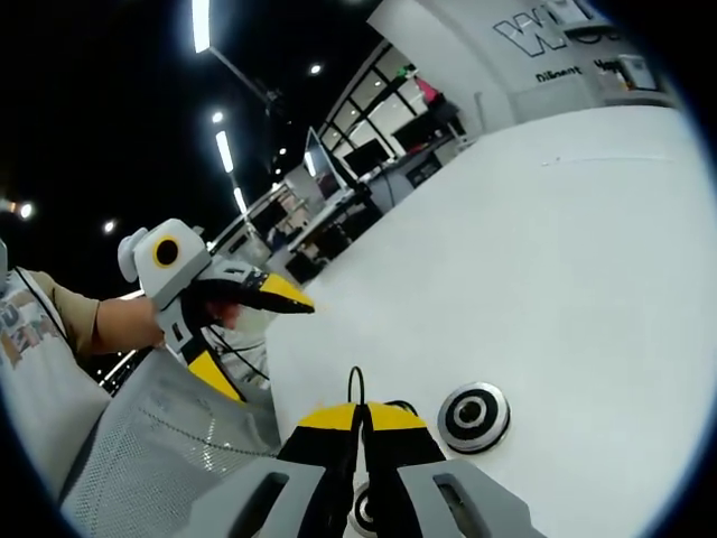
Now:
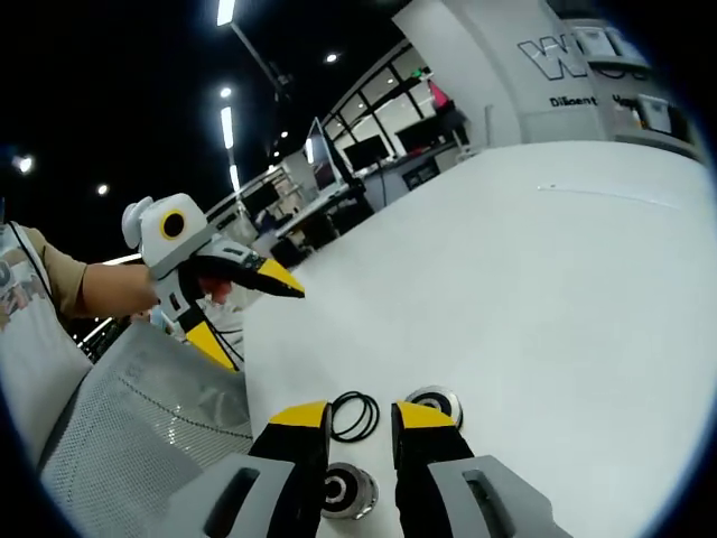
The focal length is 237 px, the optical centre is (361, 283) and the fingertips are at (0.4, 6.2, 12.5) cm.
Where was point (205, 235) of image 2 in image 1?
[204, 259]
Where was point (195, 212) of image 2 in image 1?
[189, 236]
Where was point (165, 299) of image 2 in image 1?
[168, 330]
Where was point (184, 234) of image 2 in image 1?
[180, 260]
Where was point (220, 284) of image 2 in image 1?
[226, 307]
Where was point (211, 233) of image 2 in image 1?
[210, 256]
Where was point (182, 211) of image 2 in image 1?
[173, 236]
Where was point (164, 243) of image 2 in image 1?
[160, 272]
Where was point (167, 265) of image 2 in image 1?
[168, 294]
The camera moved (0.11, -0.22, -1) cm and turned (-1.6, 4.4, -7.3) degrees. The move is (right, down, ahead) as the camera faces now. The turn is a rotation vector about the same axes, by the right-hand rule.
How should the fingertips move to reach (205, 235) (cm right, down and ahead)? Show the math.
In image 1: (204, 259)
Lens distortion: too large to triangulate
Depth ≈ 20.3 cm
Right of the camera ≈ -16.1 cm
Down from the camera ≈ -5.0 cm
Offset = (right, down, depth) - fingertips = (-16.1, -5.0, 20.3) - (0.4, 6.2, 12.5) = (-16.5, -11.2, 7.8) cm
If I closed now, would that point be between the fingertips? no
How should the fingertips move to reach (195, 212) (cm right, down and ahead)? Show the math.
In image 1: (189, 236)
Lens distortion: too large to triangulate
Depth ≈ 18.4 cm
Right of the camera ≈ -16.3 cm
Down from the camera ≈ -7.1 cm
Offset = (right, down, depth) - fingertips = (-16.3, -7.1, 18.4) - (0.4, 6.2, 12.5) = (-16.7, -13.3, 5.9) cm
If I closed now, would that point be between the fingertips? no
